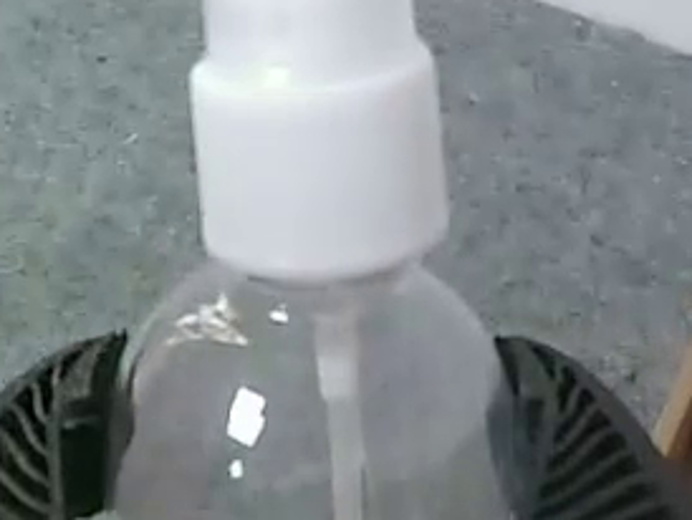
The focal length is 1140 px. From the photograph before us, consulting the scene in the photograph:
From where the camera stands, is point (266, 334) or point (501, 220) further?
point (501, 220)

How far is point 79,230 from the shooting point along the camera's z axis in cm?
42.7

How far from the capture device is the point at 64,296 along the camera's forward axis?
16.14 inches

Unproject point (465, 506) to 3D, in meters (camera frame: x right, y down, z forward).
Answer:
(0.012, 0.024, 0.116)

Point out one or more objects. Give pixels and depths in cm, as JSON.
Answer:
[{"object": "bottle", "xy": [306, 465], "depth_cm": 11.1}]

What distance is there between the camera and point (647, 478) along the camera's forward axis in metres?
0.101

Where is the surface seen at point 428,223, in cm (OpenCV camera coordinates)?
(0.8, -0.3, 10.7)

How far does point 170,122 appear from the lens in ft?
1.505

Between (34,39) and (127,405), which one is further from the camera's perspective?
(34,39)

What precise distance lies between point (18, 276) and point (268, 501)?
12.67 inches

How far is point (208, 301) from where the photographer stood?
0.375 feet

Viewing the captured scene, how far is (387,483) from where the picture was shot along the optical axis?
0.112 m

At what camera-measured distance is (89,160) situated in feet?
1.472

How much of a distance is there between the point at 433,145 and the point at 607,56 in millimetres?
416

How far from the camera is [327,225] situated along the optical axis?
102mm

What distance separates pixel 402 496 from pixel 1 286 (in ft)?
1.069

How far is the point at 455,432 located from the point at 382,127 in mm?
33
